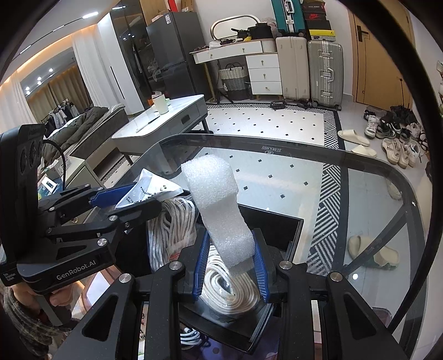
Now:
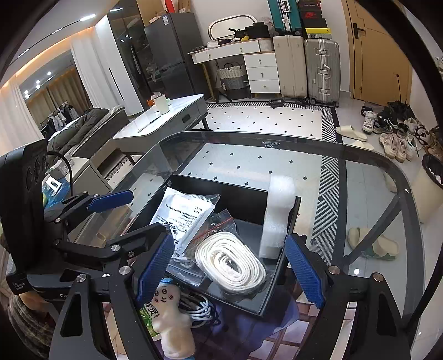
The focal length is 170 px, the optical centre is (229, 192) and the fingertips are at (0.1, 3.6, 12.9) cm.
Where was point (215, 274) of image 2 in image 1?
[205, 295]
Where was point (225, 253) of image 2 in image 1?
[217, 272]
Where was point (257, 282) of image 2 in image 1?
[250, 306]
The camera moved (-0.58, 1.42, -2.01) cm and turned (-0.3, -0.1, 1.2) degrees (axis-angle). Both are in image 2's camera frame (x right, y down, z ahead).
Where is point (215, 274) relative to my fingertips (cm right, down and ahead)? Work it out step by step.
In image 1: (205, 295)
Lens distortion: too large to triangulate
Estimated depth ≈ 16.5 cm
Right of the camera ≈ -1.5 cm
Down from the camera ≈ 8.7 cm
From the fingertips = (right, down, depth) − fingertips = (-1.5, 8.7, 16.5) − (0.1, 3.6, 12.9) = (-1.6, 5.1, 3.6) cm
Between the fingers? no
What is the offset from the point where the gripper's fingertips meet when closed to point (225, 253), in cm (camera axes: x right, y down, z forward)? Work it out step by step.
In image 1: (217, 272)
Lens distortion: too large to triangulate
Estimated depth ≈ 18.2 cm
Right of the camera ≈ -0.5 cm
Down from the camera ≈ 6.9 cm
From the fingertips = (right, down, depth) − fingertips = (-0.5, 6.9, 18.2) − (0.1, 3.6, 12.9) = (-0.6, 3.3, 5.3) cm
Between the fingers? no
